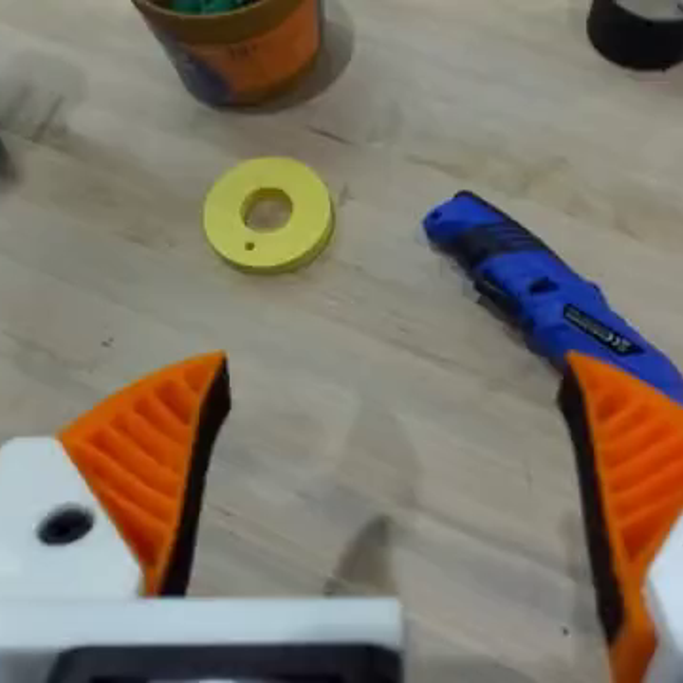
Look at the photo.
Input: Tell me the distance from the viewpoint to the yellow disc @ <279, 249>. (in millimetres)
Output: 468 millimetres
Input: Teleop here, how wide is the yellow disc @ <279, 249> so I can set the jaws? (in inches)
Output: 3.5 inches
